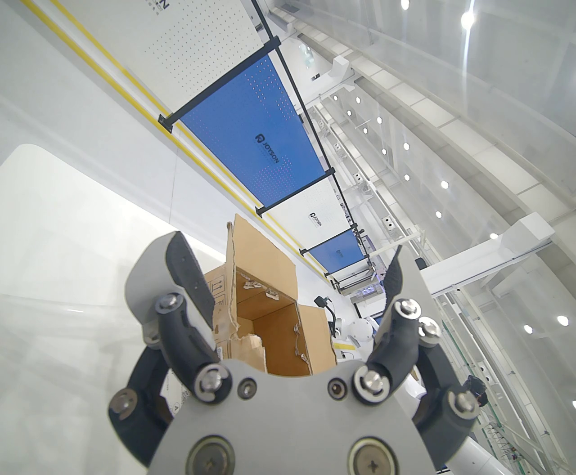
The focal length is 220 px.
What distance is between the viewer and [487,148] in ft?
18.97

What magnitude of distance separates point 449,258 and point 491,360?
3.54m

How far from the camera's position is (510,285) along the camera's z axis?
595.7cm

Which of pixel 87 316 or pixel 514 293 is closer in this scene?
pixel 87 316

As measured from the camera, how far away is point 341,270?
17.472 ft

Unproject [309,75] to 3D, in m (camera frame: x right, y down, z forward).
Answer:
(0.574, -5.775, 7.440)

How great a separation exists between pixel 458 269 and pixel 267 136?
5811 millimetres

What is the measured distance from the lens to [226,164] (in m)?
2.38

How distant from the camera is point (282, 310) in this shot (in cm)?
63.4

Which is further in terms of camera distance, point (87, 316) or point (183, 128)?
point (183, 128)

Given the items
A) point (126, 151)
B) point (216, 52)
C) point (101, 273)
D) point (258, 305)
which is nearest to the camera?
point (101, 273)

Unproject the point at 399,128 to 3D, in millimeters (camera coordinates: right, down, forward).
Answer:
(3634, -3735, 7200)

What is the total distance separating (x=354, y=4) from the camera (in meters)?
6.23

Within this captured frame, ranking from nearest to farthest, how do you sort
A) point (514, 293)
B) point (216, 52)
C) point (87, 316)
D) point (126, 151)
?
point (87, 316), point (126, 151), point (216, 52), point (514, 293)

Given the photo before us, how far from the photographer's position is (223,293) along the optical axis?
372mm

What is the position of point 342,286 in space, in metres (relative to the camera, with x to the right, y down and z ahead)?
(1.344, 1.329, 5.829)

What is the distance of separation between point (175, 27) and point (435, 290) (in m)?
6.65

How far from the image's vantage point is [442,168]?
6.64 meters

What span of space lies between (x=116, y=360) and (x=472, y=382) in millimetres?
3133

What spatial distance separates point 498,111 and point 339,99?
16.969 ft

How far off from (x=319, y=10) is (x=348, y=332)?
36.344 feet

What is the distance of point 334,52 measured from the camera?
301.95 inches

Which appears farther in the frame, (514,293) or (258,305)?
(514,293)
